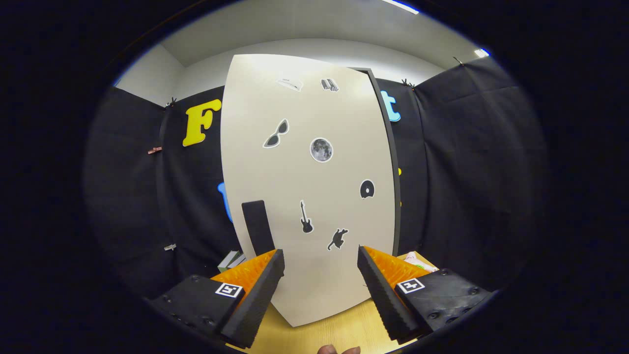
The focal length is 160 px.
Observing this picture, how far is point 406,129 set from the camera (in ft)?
3.13

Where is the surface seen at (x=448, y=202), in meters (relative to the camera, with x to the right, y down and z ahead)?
(0.917, 0.153, 0.850)

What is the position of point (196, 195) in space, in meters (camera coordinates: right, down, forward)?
(-0.671, 0.077, 0.709)

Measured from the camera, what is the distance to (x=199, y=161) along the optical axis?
2.350 feet

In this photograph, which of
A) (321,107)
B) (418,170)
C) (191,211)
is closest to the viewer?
(321,107)

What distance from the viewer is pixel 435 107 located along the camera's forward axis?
0.78 meters

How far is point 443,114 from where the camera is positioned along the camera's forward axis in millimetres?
742

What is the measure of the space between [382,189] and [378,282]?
289 millimetres

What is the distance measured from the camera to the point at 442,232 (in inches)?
34.84

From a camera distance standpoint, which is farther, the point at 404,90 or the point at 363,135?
the point at 404,90

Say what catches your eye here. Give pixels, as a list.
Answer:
- cabinet door (310, 196)
- person (326, 351)
- light wood counter (338, 329)

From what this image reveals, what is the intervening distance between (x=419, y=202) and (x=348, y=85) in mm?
1067

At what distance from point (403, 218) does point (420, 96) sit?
108.4 cm

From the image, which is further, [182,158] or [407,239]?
[407,239]

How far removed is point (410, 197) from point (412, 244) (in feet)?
1.52

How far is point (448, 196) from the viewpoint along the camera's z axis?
84.8 centimetres

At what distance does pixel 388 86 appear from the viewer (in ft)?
2.99

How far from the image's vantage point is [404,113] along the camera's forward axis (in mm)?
938
